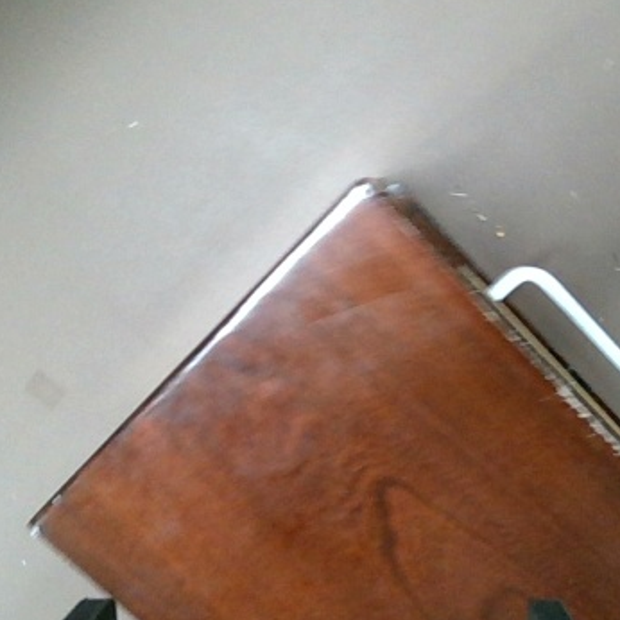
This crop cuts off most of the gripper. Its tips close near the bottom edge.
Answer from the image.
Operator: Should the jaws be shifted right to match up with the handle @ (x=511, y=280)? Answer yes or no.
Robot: Yes.
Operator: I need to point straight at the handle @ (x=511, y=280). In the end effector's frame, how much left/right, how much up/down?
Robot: 3.5 in to the right / 3.3 in up.
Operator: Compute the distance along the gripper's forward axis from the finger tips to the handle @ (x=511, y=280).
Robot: Approximately 9.0 in.
